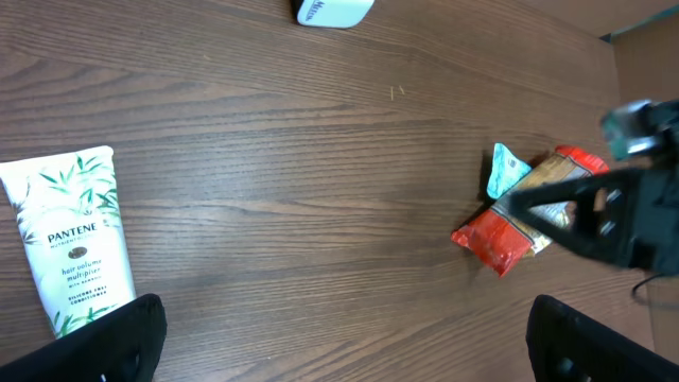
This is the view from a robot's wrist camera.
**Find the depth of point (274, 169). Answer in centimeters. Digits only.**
37.5

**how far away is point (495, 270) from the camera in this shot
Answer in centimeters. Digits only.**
47.8

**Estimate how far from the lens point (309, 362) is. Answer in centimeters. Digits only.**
37.0

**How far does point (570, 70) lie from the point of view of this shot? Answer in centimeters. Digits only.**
70.7

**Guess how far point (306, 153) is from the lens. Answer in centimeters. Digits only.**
39.6

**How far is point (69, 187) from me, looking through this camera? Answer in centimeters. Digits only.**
27.0

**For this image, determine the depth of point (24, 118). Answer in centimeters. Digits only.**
27.7

